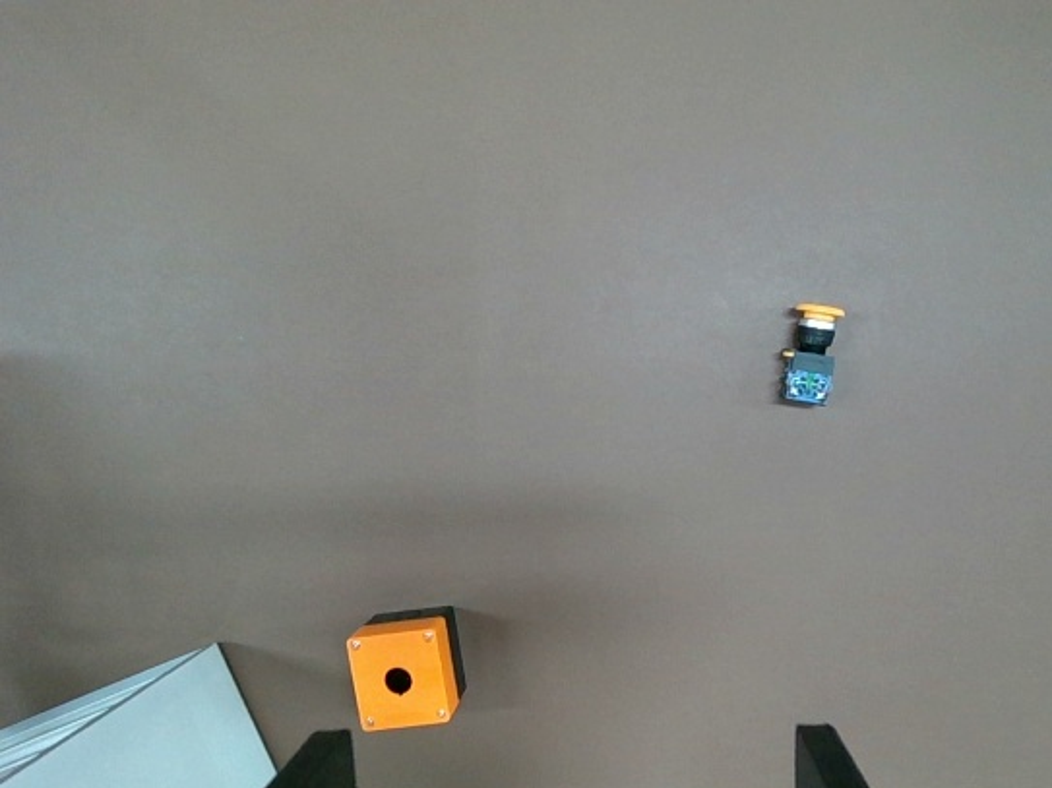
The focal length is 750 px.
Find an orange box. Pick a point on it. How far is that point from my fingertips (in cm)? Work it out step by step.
Where the fingertips would meet: at (574, 740), depth ≈ 16.4 cm
Orange box: at (407, 668), depth ≈ 58.9 cm
Ahead = object depth − fingertip depth = 58.9 − 16.4 = 42.5 cm
Right of the fingertips ≈ -16.0 cm
Down from the fingertips ≈ 9.9 cm
Straight-line distance = √(ahead² + right² + down²) = √(42.5² + (-16.0)² + 9.9²) = 46.5 cm
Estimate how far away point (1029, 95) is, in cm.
59.0
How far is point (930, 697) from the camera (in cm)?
65.2
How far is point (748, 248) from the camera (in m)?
0.608
